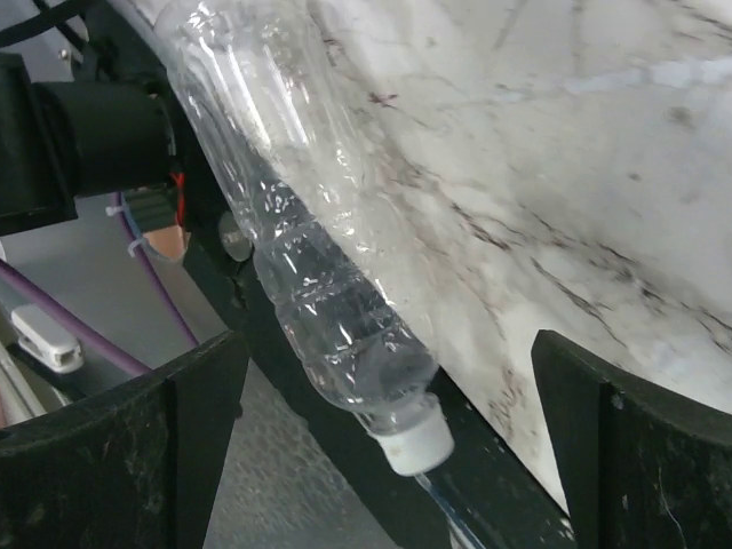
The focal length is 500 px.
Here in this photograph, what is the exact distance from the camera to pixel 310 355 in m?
0.218

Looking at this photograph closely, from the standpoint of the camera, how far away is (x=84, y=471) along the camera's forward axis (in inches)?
3.09

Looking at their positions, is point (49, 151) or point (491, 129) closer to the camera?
point (491, 129)

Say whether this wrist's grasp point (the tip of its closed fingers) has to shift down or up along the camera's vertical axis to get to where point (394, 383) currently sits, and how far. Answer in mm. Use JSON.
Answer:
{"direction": "down", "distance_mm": 27}

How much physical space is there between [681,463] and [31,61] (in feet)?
1.685

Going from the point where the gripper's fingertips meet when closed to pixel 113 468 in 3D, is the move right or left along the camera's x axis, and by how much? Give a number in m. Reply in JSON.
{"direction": "left", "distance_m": 0.048}

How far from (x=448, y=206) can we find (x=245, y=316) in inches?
7.02

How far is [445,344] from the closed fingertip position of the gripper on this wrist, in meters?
0.091

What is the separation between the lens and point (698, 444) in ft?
0.204

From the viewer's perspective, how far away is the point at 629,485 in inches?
3.25

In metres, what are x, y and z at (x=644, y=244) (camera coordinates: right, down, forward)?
(0.096, -0.010, 0.162)

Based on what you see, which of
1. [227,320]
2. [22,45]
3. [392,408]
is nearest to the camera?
[392,408]

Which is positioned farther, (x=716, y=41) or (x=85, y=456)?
(x=716, y=41)

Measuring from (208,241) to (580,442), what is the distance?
0.272 metres

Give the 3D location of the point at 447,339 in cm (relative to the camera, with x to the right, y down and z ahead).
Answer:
(3.9, 3.0, 23.2)

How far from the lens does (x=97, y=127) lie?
0.863ft

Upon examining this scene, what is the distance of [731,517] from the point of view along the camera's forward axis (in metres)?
0.056

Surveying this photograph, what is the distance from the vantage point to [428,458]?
211 mm

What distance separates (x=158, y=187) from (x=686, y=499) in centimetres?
31.8

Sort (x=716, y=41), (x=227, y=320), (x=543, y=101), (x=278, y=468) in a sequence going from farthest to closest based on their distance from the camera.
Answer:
1. (x=278, y=468)
2. (x=227, y=320)
3. (x=543, y=101)
4. (x=716, y=41)

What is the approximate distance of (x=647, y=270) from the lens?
164mm

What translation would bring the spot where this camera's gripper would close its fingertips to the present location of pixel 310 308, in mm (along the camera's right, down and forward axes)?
(-30, -5, 67)

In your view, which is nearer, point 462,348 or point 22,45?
point 462,348

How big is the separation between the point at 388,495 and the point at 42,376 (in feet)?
1.636

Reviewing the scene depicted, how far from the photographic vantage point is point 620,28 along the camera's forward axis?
147mm

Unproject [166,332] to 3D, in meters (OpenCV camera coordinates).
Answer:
(-0.163, 0.047, 0.422)

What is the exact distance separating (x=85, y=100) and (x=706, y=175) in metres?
0.279
